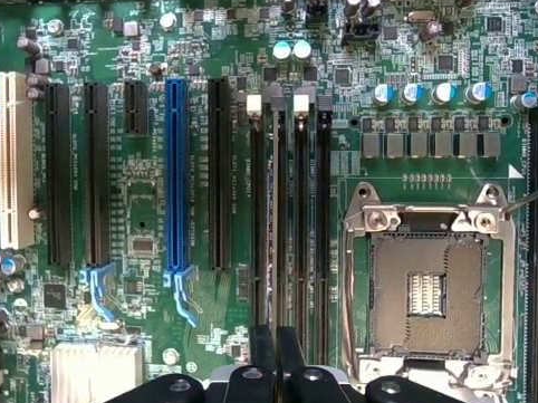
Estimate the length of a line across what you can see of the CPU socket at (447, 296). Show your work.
True size: about 7.8 cm
Edges: (341, 294), (514, 298)
Apparent size = sqrt((514 - 341)^2 + (298 - 294)^2) = 173 px
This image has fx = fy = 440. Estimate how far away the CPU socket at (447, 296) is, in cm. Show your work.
Depth = focal length * true size / apparent size = 440 * 7.8 / 173 = 19.8 cm
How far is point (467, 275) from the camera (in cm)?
20.0
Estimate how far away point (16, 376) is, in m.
0.23
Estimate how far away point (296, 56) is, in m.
0.20
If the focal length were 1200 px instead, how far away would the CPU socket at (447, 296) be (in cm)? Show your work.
Depth = focal length * true size / apparent size = 1200 * 7.8 / 173 = 54.1 cm
